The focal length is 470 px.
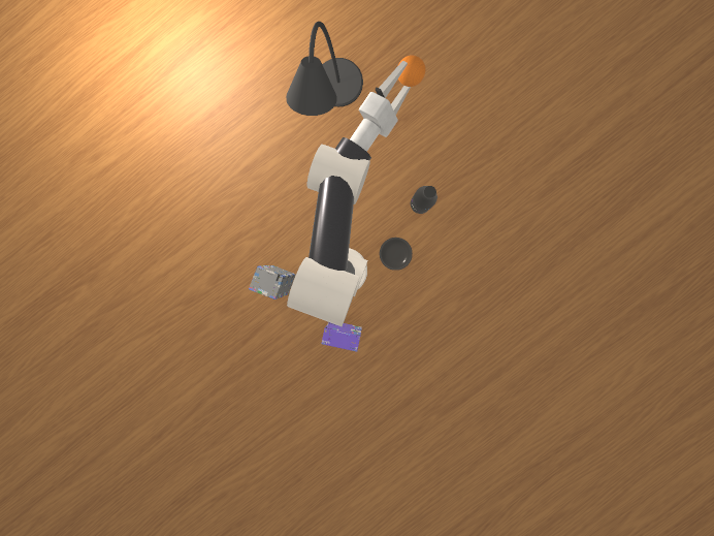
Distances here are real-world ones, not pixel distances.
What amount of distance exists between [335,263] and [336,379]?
0.600 metres

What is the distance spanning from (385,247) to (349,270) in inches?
11.83

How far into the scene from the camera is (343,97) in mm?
1362

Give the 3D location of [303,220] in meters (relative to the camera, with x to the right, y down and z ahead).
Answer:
(-0.157, -0.140, 1.389)

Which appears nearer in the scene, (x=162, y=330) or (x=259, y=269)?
(x=259, y=269)

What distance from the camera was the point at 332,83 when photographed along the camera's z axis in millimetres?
1363

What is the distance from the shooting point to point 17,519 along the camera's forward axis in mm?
1429

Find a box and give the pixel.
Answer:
(342, 336)

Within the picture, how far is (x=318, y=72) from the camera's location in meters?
0.935

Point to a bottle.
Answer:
(423,199)

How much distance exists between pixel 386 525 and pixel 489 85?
1.312 meters

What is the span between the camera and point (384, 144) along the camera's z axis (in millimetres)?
1378

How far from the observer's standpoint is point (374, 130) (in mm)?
1005

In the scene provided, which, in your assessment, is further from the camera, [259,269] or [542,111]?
[542,111]

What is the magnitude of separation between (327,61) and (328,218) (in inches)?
26.26

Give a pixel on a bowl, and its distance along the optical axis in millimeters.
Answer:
(395,253), 1377 millimeters

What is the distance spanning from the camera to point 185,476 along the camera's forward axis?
1.410 m

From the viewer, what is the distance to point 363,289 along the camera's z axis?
4.545 ft

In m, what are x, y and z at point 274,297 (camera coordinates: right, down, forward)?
(-0.209, 0.076, 1.202)

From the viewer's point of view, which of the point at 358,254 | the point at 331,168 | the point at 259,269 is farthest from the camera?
the point at 358,254
